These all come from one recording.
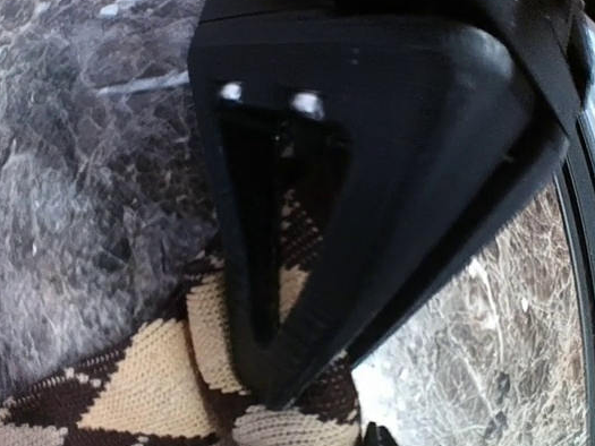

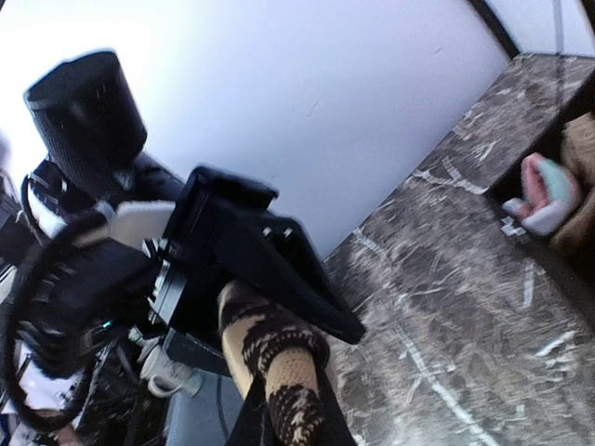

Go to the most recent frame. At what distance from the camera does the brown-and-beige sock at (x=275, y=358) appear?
about 83 mm
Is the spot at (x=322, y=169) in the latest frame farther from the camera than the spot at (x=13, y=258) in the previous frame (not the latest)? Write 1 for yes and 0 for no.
1
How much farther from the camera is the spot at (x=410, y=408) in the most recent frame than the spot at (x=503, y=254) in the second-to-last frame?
154 mm
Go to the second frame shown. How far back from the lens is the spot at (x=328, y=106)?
about 560 mm
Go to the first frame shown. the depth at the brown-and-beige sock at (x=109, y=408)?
about 79 mm
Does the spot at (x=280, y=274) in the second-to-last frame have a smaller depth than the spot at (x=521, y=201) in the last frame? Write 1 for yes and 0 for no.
1
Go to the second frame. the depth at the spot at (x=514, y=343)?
about 240 mm
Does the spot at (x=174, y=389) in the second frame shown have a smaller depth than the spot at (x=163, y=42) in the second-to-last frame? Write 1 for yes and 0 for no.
0
